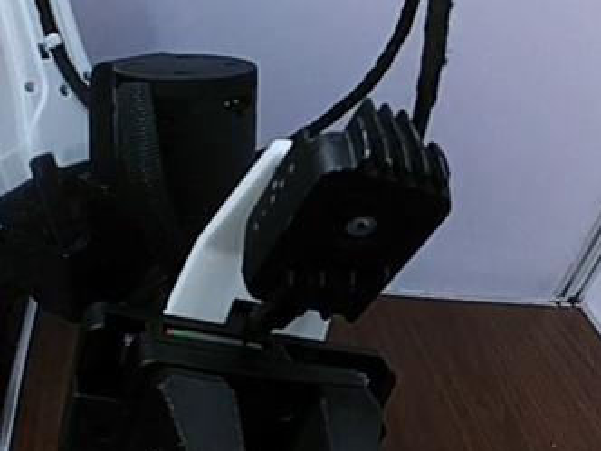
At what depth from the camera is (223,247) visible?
0.557 ft

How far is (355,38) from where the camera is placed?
601mm

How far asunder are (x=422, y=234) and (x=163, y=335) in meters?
0.074

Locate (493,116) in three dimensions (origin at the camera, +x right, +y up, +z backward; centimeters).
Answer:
(22.5, 12.6, -68.5)

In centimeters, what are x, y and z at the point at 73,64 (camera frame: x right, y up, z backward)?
(-11.1, 7.7, -27.7)

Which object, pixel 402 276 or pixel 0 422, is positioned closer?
pixel 0 422

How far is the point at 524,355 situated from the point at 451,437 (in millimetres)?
182

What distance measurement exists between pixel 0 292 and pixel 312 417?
1.047ft

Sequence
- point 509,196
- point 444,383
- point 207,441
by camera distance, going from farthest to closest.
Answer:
point 509,196 > point 444,383 > point 207,441

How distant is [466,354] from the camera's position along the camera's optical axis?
663mm

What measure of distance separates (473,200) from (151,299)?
0.604m

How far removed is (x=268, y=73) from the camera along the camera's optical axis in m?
0.604

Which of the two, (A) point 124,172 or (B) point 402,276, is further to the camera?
(B) point 402,276

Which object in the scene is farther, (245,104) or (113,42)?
(113,42)

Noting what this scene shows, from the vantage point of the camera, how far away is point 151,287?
223mm

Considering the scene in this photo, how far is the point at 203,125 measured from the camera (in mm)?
210

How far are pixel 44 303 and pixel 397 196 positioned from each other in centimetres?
20.5

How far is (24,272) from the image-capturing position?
0.911ft

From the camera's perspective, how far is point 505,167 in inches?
28.78

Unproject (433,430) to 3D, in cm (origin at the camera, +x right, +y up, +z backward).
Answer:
(12.5, -19.6, -55.7)

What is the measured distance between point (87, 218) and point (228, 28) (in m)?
0.371

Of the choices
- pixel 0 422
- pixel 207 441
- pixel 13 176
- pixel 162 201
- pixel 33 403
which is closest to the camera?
pixel 207 441

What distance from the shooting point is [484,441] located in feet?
1.831
